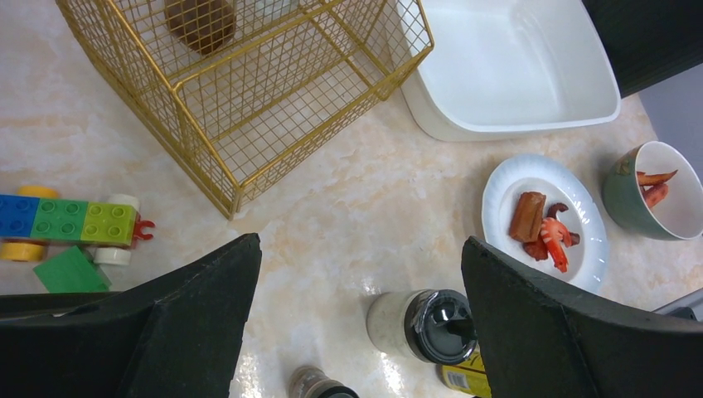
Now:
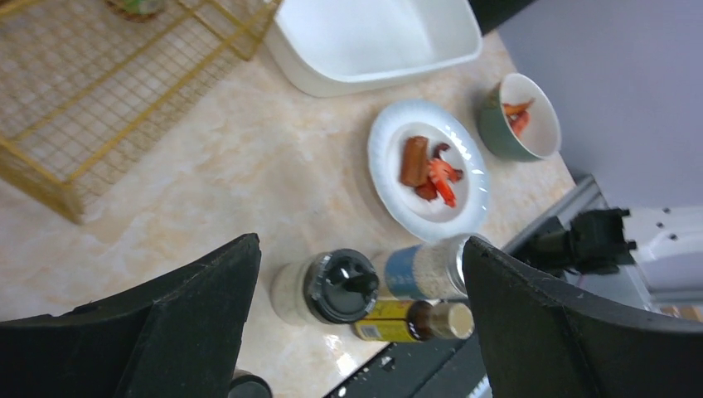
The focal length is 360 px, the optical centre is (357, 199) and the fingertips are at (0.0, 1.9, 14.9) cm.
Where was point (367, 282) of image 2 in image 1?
[471, 327]
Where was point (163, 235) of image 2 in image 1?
[288, 242]
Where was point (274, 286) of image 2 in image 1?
[372, 311]
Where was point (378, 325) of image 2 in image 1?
[467, 375]
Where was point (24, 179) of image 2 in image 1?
[208, 177]
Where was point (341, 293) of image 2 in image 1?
[442, 332]
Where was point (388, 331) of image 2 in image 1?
[477, 384]
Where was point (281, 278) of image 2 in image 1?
[380, 304]
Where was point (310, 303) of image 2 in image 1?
[410, 335]
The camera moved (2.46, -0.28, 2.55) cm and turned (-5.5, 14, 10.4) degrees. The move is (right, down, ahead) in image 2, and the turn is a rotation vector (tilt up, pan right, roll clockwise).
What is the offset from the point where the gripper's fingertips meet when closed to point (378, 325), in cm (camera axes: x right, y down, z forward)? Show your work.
Match in image 1: (467, 375)
Lens distortion: small, but the shift is too small to rely on once the turn is undone
Depth by eye: about 36.0 cm
Right of the camera = (x - centre x) * depth / focal length = (378 - 357) * 36.0 / 360 = 2.1 cm
Down from the camera = (y - centre y) * depth / focal length = (325 - 199) * 36.0 / 360 = 12.6 cm
Offset = (right, down, depth) - fingertips = (2.1, 12.6, 36.0) - (0.0, 1.9, 14.9) = (2.1, 10.7, 21.1) cm
Would closing now pinch that exact spot? no
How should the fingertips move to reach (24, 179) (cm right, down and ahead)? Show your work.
Match in image 1: (208, 177)
Lens distortion: small
Without the rotation = (208, 177) rotated by (5.5, -14, -10.4) degrees = (84, 177)
Disparity in x = 84 - 24 = 60 px
Pixels from centre = 84 - 357 = -273 px
Depth = (focal length * move right - pixels from centre * move ahead) / disparity = (360 * 2.46 - (-273) * 2.55) / 60 = (885.6 - (-696.15)) / 60 = 1581.75 / 60 = 26.4 cm
Right of the camera: about -24.8 cm
Down from the camera: about -1.5 cm
Offset = (right, down, depth) - fingertips = (-24.8, -1.5, 26.4) - (0.0, 1.9, 14.9) = (-24.8, -3.4, 11.5) cm
Would closing now pinch that exact spot? no
